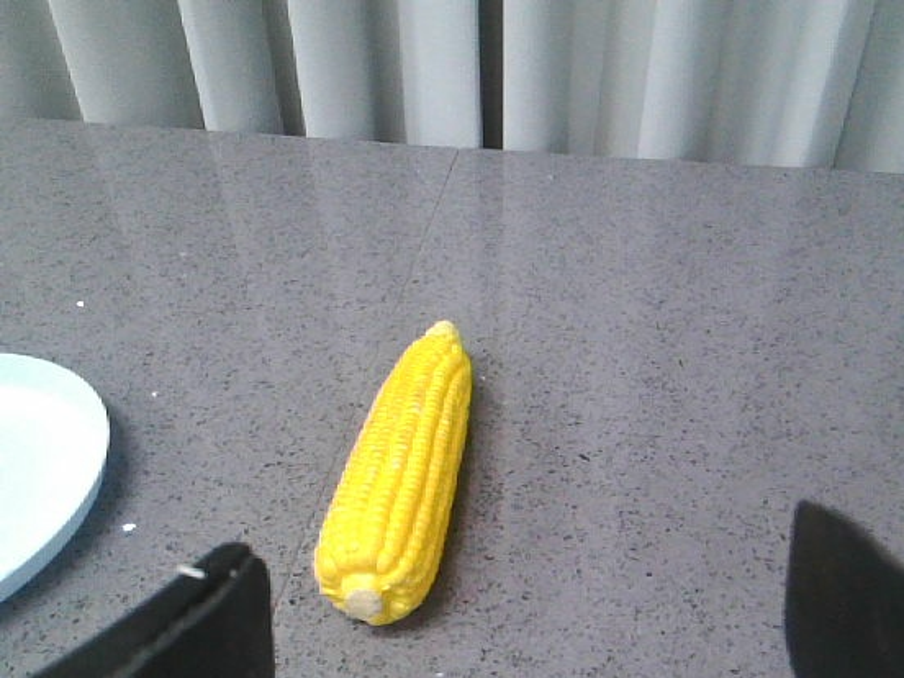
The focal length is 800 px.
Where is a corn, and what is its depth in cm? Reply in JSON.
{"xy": [377, 557], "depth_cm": 30.4}
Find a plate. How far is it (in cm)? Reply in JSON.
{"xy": [53, 413], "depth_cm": 41.0}
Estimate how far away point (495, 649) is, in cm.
32.3
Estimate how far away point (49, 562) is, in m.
0.352
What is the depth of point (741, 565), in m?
0.356
